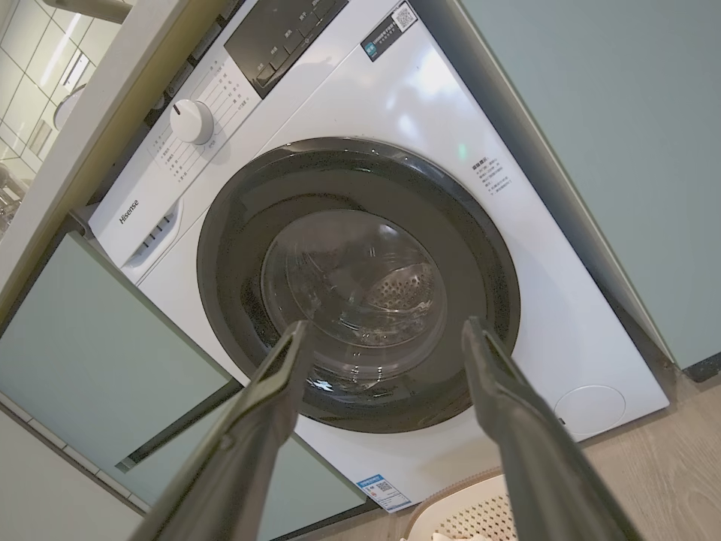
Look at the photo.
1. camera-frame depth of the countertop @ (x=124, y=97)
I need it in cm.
~47.5 centimetres
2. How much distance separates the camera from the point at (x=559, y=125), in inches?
~16.5 inches
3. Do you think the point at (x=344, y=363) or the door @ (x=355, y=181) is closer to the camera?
the door @ (x=355, y=181)
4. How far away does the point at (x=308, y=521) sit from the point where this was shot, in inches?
~33.8 inches
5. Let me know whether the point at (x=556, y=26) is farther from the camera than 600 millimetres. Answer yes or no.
no
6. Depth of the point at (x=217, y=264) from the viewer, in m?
~0.558 metres
